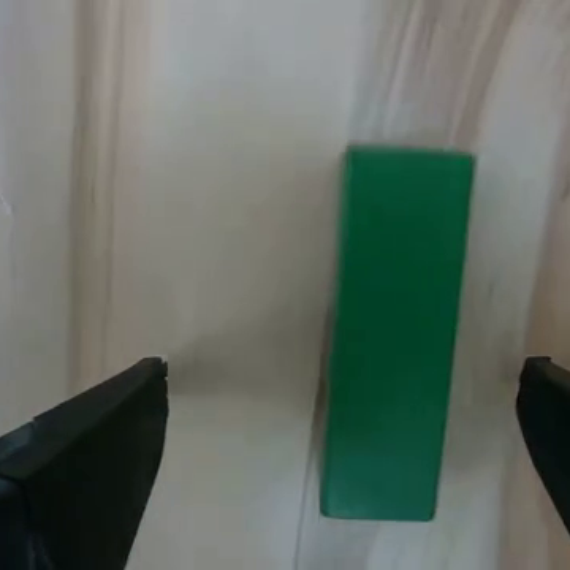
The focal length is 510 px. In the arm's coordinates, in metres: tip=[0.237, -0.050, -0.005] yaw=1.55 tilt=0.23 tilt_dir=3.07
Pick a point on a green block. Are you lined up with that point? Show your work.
Green block: at (398, 334)
Going straight down, the gripper lands at: (346, 379)
Gap right in the image ≈ 0.009 m
Gap up in the image ≈ 0.011 m
Image right, in the arm's axes = (cos(yaw), sin(yaw)) = (cos(1.55), sin(1.55)) = (0.021, 1.000)
Image up, in the arm's axes = (-sin(yaw), cos(yaw)) = (-1.000, 0.021)
Move = gap right * image right + gap up * image up = 0.009 * (0.021, 1.000) + 0.011 * (-1.000, 0.021) = (-0.011, 0.009) m
Goal = tip + move = (0.237, -0.050) + (-0.011, 0.009) = (0.226, -0.041) m
Length of the move = sqrt((-0.011)^2 + 0.009^2) = 0.014 m
Lined up (within 0.02 m)? 0.014 < 0.02, so yes
